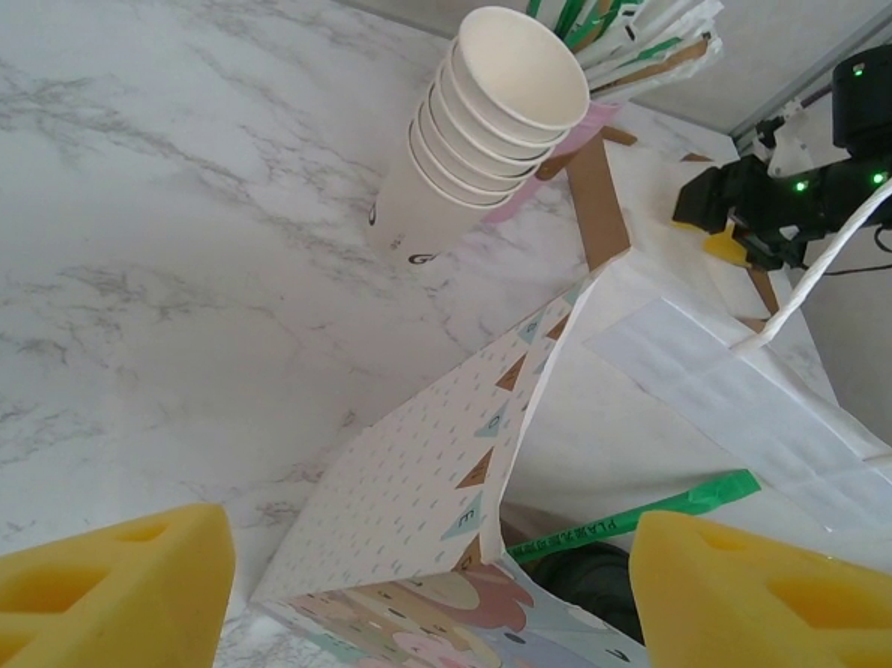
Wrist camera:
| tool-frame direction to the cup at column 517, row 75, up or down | up |
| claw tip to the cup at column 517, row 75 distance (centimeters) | 34 |
